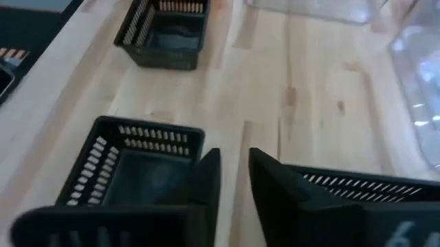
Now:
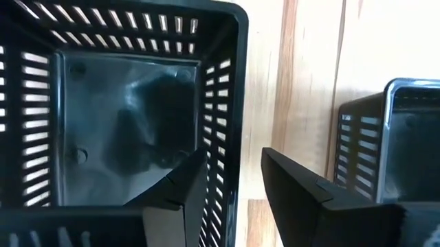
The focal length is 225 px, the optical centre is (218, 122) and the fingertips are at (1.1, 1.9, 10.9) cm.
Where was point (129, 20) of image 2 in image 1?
[158, 134]
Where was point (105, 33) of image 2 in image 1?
[147, 141]
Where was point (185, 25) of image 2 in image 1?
[181, 137]
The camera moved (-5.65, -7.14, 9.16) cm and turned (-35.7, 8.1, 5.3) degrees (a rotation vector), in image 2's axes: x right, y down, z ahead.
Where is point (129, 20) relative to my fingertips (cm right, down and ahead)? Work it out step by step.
In image 1: (158, 134)
Lens distortion: small
With the camera's turn undone = (158, 134) rotated by (35.7, -8.1, -5.3) degrees = (101, -17)
Disparity in y = -17 - 20 = -37 px
Pixels from centre = -17 - 122 = -139 px
Depth = (focal length · move down - pixels from centre · move ahead) / disparity = (225 · (-7.14) - (-139) · 9.16) / (-37) = (-1606.5 - (-1273.24)) / (-37) = -333.26 / (-37) = 9.0 cm
Right of the camera = (x - centre x) · depth / focal length = (129 - 218) · 9.0 / 225 = -3.6 cm
Down from the camera = (y - centre y) · depth / focal length = (20 - 122) · 9.0 / 225 = -4.1 cm
From the fingertips = (right, down, depth) - fingertips = (-3.6, -4.1, 9.0) - (1.1, 1.9, 10.9) = (-4.7, -6.0, -1.9) cm
Between the fingers? no
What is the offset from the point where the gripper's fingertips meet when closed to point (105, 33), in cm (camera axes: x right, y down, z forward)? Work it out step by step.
In image 1: (147, 141)
Lens distortion: small
With the camera's turn undone = (147, 141) rotated by (35.7, -8.1, -5.3) degrees = (90, -6)
Disparity in y = -6 - 33 = -39 px
Pixels from centre = -6 - 122 = -128 px
Depth = (focal length · move down - pixels from centre · move ahead) / disparity = (225 · (-7.14) - (-128) · 9.16) / (-39) = (-1606.5 - (-1172.48)) / (-39) = -434.02 / (-39) = 11.1 cm
Right of the camera = (x - centre x) · depth / focal length = (105 - 218) · 11.1 / 225 = -5.6 cm
Down from the camera = (y - centre y) · depth / focal length = (33 - 122) · 11.1 / 225 = -4.4 cm
From the fingertips = (right, down, depth) - fingertips = (-5.6, -4.4, 11.1) - (1.1, 1.9, 10.9) = (-6.7, -6.3, 0.2) cm
Between the fingers? no
